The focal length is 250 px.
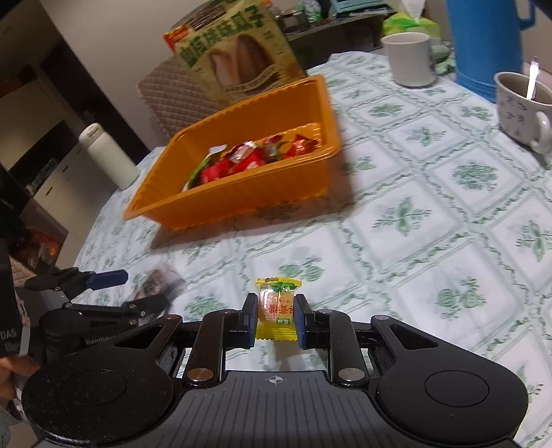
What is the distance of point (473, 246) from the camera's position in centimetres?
16.2

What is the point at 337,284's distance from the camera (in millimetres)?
200

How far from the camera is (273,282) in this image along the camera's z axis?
148mm

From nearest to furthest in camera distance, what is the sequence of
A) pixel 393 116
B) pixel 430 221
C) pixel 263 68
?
pixel 430 221
pixel 393 116
pixel 263 68

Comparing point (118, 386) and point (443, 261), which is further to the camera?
point (443, 261)

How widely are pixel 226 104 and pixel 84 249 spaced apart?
457mm

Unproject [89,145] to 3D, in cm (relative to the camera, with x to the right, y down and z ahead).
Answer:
(-43.0, -21.6, 45.6)

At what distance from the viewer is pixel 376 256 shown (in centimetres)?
19.9

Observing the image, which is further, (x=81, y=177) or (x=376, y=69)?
(x=81, y=177)

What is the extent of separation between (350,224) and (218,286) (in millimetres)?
139

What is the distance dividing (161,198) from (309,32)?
0.918 m

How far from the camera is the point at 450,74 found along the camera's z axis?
1.045 feet

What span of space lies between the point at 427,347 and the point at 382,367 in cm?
1.6

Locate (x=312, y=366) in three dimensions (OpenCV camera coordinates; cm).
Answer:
(2.6, 9.1, 16.8)

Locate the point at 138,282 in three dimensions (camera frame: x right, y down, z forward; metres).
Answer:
(-0.185, 0.059, 0.312)

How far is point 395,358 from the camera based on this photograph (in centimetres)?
6.1

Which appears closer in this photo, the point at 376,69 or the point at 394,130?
the point at 394,130

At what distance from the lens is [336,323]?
3.34 inches

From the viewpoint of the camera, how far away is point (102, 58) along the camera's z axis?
0.870m

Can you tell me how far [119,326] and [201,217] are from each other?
16.9 cm

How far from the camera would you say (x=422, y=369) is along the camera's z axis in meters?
0.053

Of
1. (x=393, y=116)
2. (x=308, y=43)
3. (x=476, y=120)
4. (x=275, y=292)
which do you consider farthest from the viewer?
(x=308, y=43)

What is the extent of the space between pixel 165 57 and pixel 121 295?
1.250 metres
